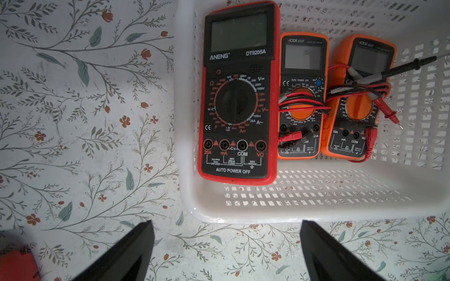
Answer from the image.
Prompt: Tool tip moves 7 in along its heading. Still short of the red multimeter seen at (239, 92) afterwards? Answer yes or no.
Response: No

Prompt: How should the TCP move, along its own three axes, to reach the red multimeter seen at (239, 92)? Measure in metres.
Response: In gripper coordinates, the offset from the fingertips to the red multimeter seen at (239, 92) is 0.016 m to the right, 0.055 m up and 0.109 m forward.

